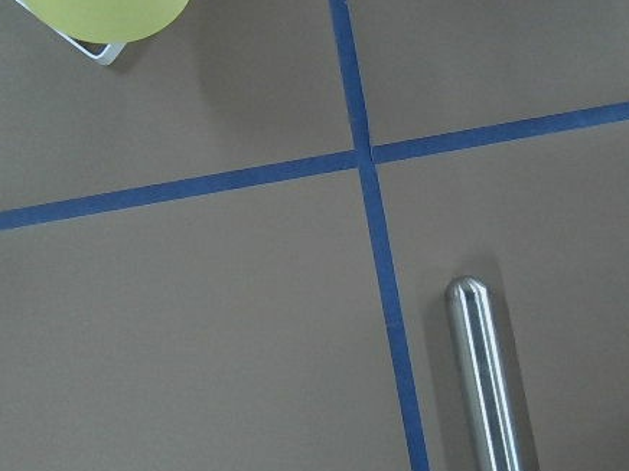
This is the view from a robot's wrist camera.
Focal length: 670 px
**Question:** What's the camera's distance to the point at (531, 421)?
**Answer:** 14.1 in

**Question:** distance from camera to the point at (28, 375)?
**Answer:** 14.4 in

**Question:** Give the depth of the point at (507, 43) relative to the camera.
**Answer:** 14.3 in

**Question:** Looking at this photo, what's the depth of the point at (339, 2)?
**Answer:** 14.4 in

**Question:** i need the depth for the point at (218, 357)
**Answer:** 14.3 in

